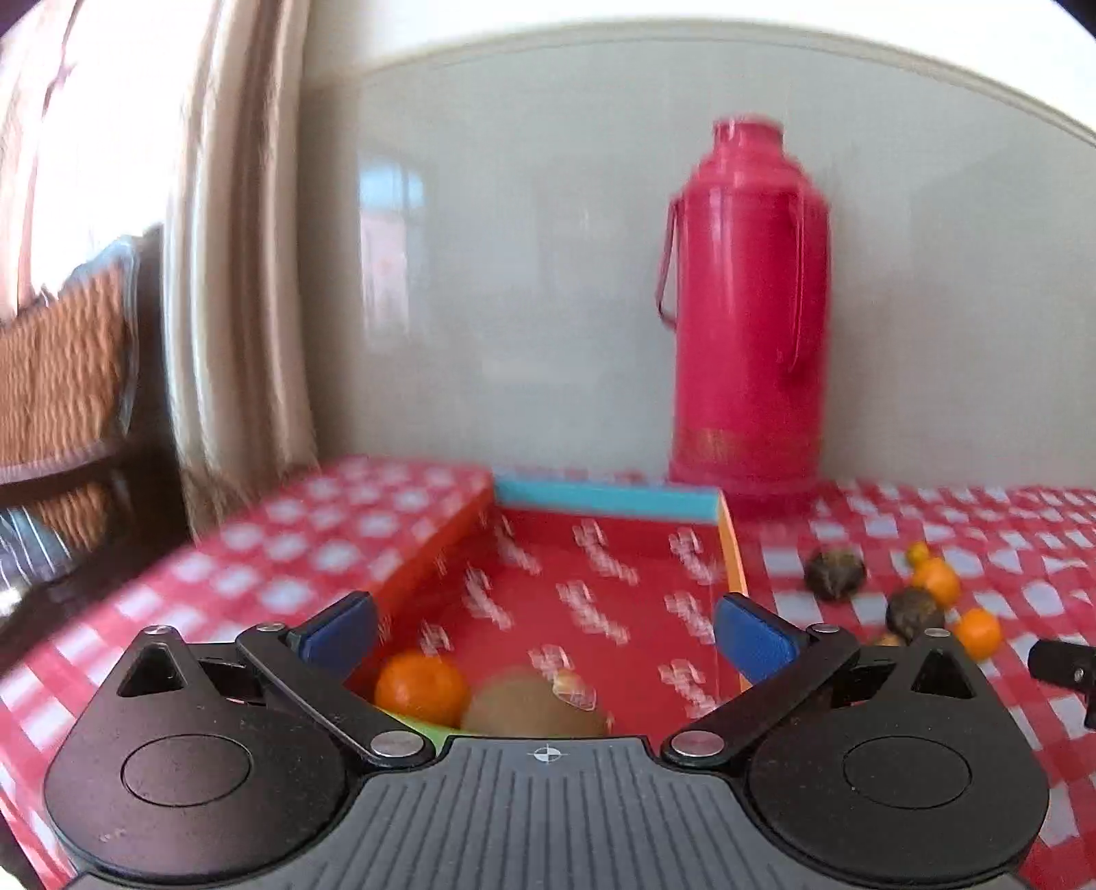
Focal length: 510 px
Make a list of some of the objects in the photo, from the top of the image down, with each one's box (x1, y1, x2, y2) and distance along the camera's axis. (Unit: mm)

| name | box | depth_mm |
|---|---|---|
| beige curtain | [164, 0, 315, 533] | 563 |
| red thermos flask | [657, 117, 829, 515] | 364 |
| red tray | [351, 506, 741, 749] | 310 |
| orange fruit | [906, 541, 932, 569] | 316 |
| dark round fruit | [804, 549, 867, 601] | 295 |
| orange fruit | [908, 557, 962, 611] | 256 |
| dark round fruit | [886, 587, 945, 643] | 238 |
| orange fruit | [373, 651, 471, 727] | 190 |
| brown kiwi fruit | [461, 669, 608, 738] | 176 |

